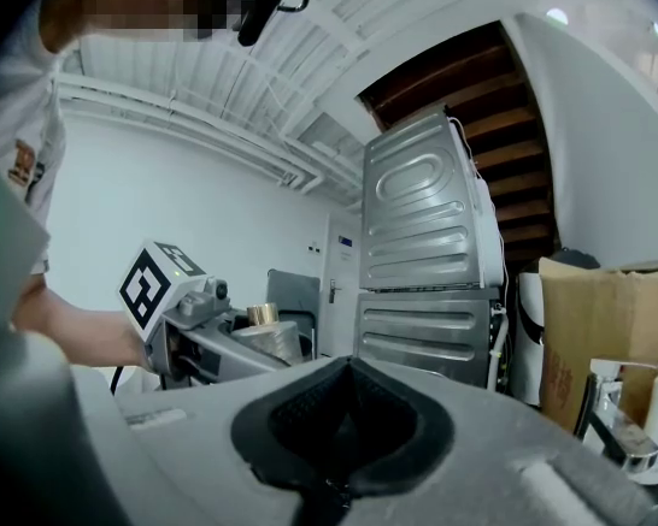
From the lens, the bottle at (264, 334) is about 15.3 cm away.
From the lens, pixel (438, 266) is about 53.1 cm away.
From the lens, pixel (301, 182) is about 232.3 cm away.
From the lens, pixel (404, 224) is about 66.1 cm away.
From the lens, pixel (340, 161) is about 193.5 cm away.
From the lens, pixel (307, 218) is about 253.4 cm away.
